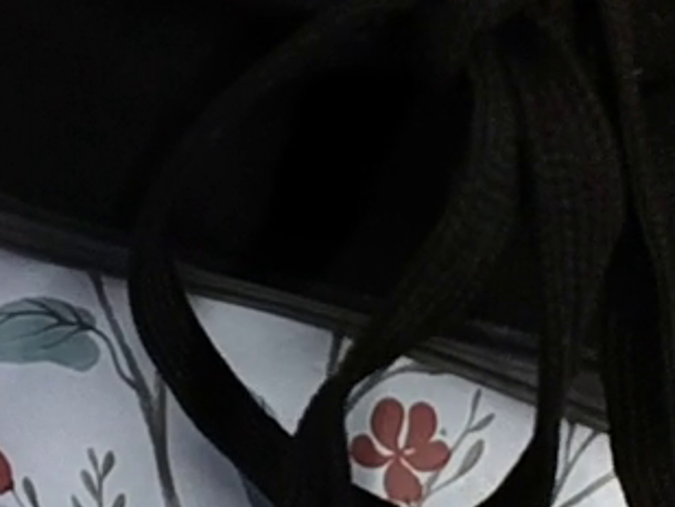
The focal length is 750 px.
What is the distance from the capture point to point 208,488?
110 mm

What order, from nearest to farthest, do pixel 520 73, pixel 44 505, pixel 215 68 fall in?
pixel 520 73 → pixel 215 68 → pixel 44 505

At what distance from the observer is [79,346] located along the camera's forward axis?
4.58 inches

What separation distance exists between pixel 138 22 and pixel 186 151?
0.059 feet

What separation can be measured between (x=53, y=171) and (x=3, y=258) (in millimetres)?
41

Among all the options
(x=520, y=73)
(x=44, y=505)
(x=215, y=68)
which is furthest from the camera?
(x=44, y=505)

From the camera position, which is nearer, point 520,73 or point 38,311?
point 520,73

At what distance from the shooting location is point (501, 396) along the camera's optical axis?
11.4 centimetres

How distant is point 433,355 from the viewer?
106 mm

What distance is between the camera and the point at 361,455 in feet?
0.368

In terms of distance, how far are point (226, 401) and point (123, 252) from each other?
24 mm

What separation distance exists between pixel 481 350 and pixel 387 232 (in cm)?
2.2

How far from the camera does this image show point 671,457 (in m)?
0.086

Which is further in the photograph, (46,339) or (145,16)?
(46,339)

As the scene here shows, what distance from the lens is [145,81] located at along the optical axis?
3.27 inches

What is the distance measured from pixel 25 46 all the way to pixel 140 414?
0.060m

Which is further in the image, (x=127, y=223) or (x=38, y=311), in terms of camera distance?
(x=38, y=311)

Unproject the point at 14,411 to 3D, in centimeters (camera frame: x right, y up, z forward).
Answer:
(-5.3, -2.6, 11.3)

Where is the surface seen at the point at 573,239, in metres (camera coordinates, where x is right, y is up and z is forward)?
(0.020, 0.001, 0.062)

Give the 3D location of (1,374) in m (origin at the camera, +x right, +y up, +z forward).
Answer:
(-0.056, -0.020, 0.114)

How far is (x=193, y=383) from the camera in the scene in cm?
9.0

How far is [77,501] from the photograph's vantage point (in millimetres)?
109
